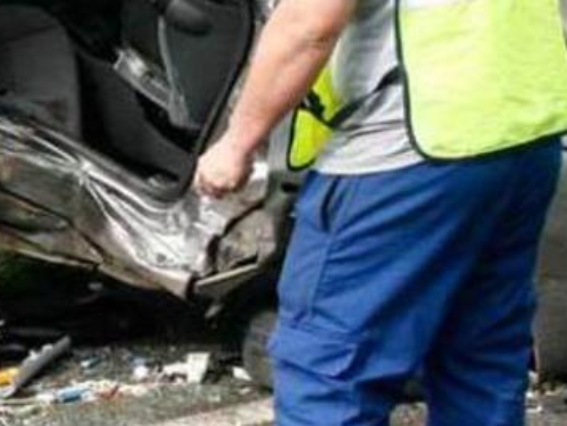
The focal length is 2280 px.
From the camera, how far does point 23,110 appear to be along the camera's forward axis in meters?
5.90

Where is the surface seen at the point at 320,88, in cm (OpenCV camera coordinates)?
(6, -22, 410)

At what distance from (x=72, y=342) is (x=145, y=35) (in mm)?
845

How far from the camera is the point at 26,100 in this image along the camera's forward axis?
600cm

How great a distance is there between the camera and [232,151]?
3968 mm

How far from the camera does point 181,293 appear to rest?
18.1 ft

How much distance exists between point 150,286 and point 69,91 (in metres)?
0.72

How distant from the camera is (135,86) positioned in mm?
6026

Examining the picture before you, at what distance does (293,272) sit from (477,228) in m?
0.33

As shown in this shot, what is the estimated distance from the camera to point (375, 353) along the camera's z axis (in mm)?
4028

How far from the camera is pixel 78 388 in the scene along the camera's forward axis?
5721 mm

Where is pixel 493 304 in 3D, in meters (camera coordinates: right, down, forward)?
(0.38, 0.17, 4.21)

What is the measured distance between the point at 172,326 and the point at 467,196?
2.28 metres

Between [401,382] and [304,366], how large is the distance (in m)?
0.17

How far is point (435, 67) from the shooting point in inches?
157

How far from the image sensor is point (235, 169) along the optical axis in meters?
3.96

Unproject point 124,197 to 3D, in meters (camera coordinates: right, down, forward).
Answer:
(-0.40, -0.04, 5.68)

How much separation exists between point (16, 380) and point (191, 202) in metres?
0.64
